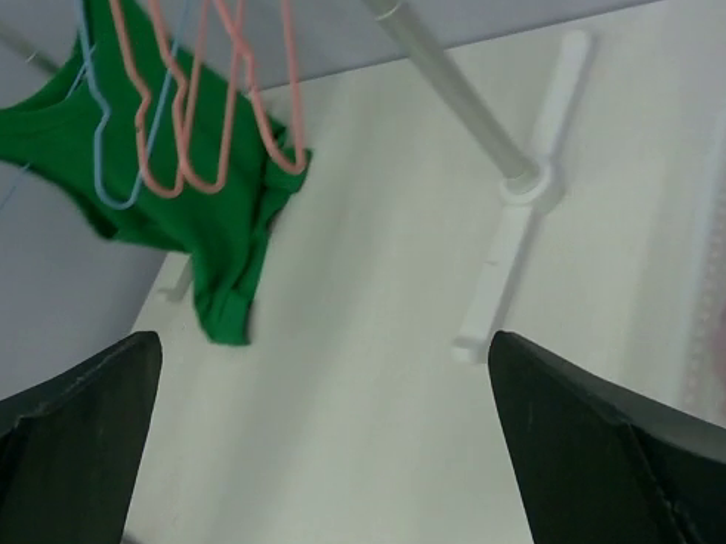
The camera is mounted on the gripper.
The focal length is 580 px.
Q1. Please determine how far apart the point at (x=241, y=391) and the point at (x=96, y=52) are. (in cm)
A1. Looks like 43.0 cm.

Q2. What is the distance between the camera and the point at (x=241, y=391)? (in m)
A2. Maybe 0.690 m.

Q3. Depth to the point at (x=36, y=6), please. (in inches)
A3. Close to 30.9 in.

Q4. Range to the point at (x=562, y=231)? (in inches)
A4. Around 21.1 in.

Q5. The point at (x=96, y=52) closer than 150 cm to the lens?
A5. yes

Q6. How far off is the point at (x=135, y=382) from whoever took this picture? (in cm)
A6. The camera is 12.6 cm from the point at (x=135, y=382).

